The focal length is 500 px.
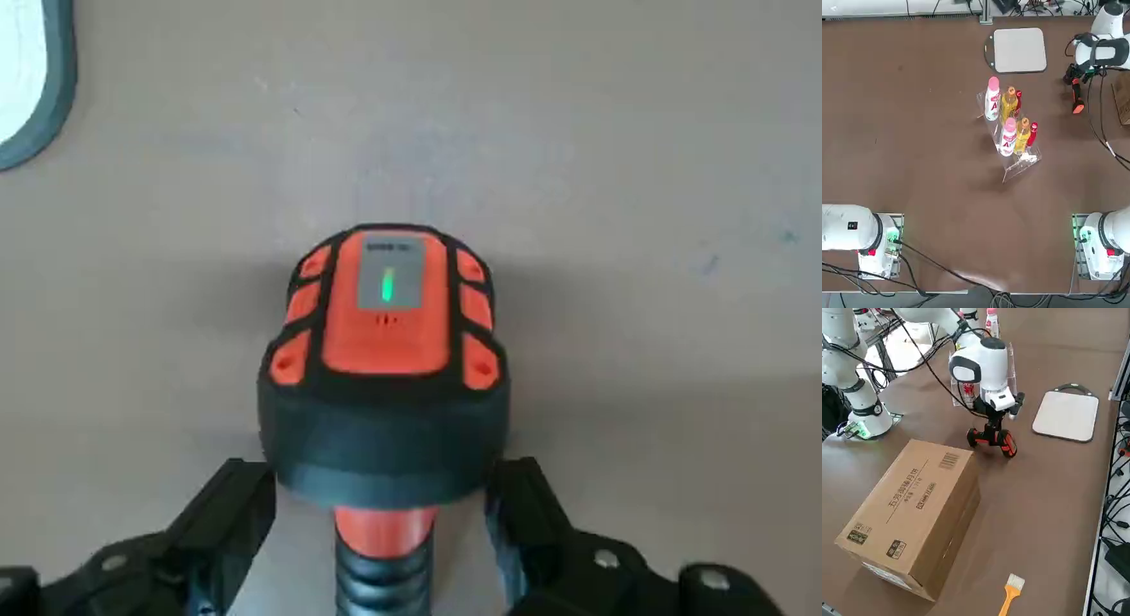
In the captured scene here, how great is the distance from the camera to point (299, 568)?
0.227 metres

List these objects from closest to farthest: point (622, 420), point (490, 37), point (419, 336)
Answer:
point (419, 336), point (490, 37), point (622, 420)

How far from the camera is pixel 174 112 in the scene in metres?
0.194

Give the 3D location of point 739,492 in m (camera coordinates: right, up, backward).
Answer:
(0.146, -0.081, -0.222)

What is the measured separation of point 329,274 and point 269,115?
0.084m

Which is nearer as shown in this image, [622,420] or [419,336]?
[419,336]

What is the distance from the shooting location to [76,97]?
19.3cm

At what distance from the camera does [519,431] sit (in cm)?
21.6

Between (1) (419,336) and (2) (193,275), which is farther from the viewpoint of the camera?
(2) (193,275)

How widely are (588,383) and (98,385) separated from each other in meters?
0.211

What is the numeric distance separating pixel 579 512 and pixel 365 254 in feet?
0.512

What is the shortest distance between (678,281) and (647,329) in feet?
0.077

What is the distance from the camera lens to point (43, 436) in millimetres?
215

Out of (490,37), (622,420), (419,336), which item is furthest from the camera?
(622,420)

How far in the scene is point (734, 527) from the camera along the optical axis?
0.225m

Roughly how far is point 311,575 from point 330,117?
201 millimetres

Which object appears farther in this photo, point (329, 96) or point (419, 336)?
point (329, 96)

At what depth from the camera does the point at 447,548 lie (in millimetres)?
225

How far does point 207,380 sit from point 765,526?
0.848 feet

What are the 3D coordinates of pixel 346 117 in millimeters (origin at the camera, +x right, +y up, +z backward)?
(-27, 77, -195)

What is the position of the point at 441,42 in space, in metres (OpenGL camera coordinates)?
(0.010, 0.105, -0.191)

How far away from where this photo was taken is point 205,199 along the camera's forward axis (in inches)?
7.86

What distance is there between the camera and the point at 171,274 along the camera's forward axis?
0.204 m
